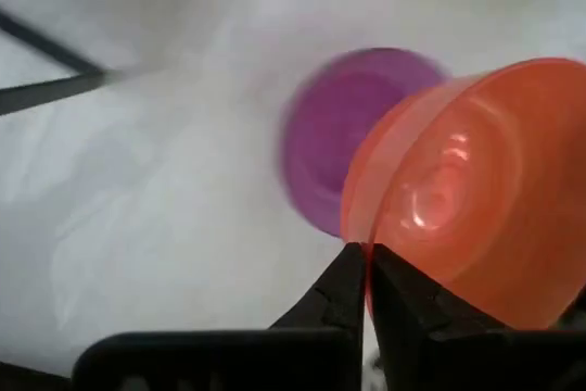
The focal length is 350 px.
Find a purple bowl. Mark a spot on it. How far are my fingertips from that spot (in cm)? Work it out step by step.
Where the fingertips would meet: pixel (366, 260), depth ≈ 11.0 cm
Purple bowl: pixel (366, 82), depth ≈ 24.9 cm
Ahead = object depth − fingertip depth = 24.9 − 11.0 = 13.9 cm
Right of the fingertips ≈ 1.3 cm
Down from the fingertips ≈ -10.2 cm
Total distance = √(ahead² + right² + down²) = √(13.9² + 1.3² + (-10.2)²) = 17.3 cm
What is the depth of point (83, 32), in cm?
20.0
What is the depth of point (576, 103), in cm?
12.8
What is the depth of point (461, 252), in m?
0.159
